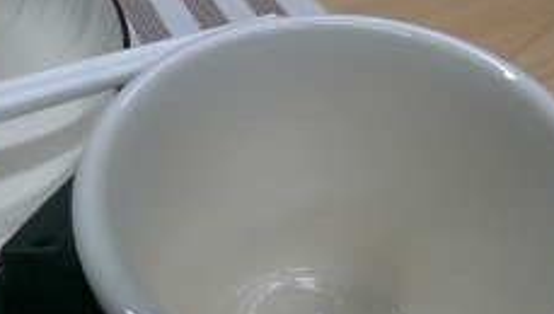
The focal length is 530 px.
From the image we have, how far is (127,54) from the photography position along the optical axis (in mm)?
129

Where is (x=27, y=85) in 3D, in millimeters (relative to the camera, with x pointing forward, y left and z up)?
(121, 56, 16)

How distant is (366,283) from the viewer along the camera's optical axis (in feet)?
0.368

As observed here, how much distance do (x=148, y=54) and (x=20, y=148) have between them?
50 mm

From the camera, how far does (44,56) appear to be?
175 mm

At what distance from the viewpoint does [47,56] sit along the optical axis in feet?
0.573

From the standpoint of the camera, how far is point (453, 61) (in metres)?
0.075

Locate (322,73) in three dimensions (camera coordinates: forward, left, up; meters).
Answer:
(0.084, -0.007, 0.013)

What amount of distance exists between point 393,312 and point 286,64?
0.192 ft

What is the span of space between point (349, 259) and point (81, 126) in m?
0.084

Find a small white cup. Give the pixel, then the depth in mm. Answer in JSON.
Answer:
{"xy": [342, 245], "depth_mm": 108}

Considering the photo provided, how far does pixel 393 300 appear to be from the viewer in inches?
4.28

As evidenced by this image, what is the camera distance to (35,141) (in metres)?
0.149

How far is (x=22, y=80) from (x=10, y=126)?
0.037 metres

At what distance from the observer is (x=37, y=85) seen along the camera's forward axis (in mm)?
121
